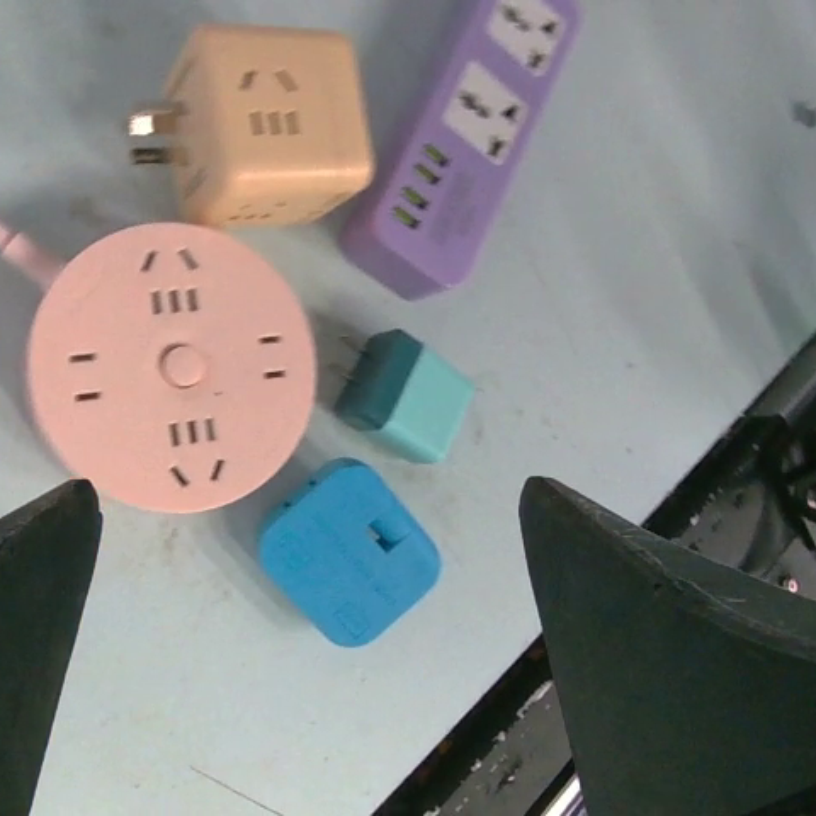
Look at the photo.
(1) which one's actually smaller, the round pink socket or the blue plug near [347, 548]?
Solution: blue plug
(2) If the robot picked up the purple power strip, would it need to carry it left or right to reach the round pink socket?
Solution: left
(3) Looking at this image, is the round pink socket placed to the right or the left of the blue plug near [347, 548]?
Solution: left
(4) Would a person carrying the round pink socket over to the teal plug near [407, 395] have to move it toward the right or the left side of the photo?
Solution: right
(5) Moving the teal plug near [407, 395] toward the blue plug near [347, 548]: up or down, as seen in the picture?
Solution: down
(6) Does the teal plug near [407, 395] measure narrower than 30 millimeters?
Solution: no
(7) Which vertical direction in the image is the blue plug near [347, 548] from the round pink socket? Answer up or down.
Solution: down
(8) With respect to the purple power strip, does the teal plug near [407, 395] appear down or up in the frame?
Solution: down
